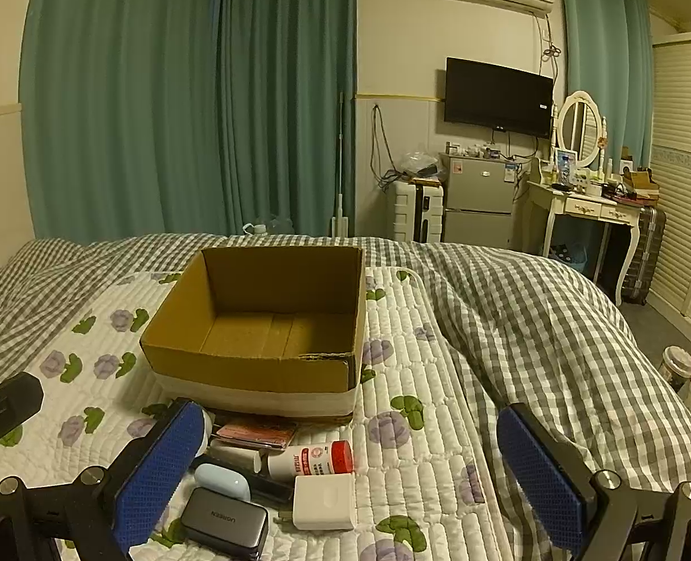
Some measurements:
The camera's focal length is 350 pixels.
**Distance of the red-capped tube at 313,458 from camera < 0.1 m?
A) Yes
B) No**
B

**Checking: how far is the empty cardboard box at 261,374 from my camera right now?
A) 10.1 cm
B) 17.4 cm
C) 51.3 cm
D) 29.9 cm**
D

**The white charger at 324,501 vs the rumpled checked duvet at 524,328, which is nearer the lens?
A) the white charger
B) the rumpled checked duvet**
A

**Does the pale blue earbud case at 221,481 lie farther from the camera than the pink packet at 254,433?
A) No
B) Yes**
A

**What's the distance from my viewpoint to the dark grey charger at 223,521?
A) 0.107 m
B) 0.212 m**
B

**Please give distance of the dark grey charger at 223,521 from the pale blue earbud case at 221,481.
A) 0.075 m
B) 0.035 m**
B

